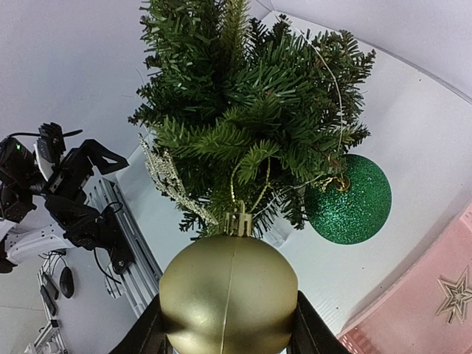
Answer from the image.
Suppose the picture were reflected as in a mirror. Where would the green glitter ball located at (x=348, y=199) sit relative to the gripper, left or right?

left

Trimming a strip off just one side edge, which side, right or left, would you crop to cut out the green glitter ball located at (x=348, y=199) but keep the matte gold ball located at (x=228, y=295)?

right

